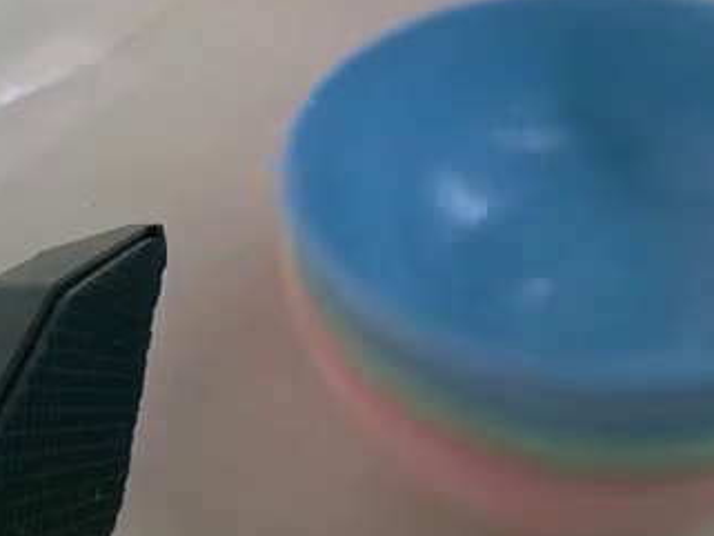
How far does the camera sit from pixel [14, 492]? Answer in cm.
6.7 cm
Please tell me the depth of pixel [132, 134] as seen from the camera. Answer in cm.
32.6 cm
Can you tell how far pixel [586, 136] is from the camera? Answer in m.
0.248 m
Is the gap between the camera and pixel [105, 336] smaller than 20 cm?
yes
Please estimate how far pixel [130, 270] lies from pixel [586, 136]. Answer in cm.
18.4 cm
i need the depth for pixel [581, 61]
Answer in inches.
9.6 in
